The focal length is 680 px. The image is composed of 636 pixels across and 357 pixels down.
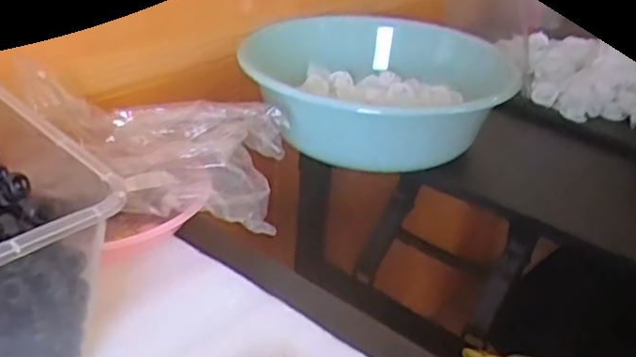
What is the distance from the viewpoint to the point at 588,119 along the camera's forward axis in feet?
2.582

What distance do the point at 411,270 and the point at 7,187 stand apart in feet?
3.320

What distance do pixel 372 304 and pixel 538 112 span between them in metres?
0.319

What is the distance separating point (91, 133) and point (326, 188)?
33.3 centimetres

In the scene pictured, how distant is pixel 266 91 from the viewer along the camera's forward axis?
0.682 metres

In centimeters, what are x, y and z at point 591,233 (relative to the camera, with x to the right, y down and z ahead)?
(33.8, 6.8, 83.5)

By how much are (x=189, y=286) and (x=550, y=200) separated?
1.855 ft

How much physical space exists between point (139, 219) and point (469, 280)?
15.59 inches

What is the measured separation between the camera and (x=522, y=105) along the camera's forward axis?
858mm

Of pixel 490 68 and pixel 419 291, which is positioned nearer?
pixel 490 68

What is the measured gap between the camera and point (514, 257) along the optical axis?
77.0cm

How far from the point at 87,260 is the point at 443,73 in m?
0.492

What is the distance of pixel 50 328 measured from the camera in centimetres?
37.8

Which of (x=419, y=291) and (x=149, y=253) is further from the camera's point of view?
(x=419, y=291)

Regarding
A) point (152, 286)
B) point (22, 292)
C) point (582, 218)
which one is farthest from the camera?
point (582, 218)

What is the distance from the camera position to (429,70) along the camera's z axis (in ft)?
2.532

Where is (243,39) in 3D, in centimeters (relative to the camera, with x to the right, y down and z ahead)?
(-8.1, -15.1, 73.2)

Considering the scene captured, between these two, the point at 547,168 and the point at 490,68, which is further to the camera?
the point at 547,168

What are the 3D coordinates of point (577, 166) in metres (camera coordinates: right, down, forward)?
(0.315, -0.015, 0.821)

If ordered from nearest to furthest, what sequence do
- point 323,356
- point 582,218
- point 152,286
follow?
point 323,356 → point 152,286 → point 582,218

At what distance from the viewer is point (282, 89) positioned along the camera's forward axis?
68.1cm

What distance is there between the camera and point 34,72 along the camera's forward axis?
0.584 m

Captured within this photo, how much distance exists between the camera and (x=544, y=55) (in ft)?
3.109
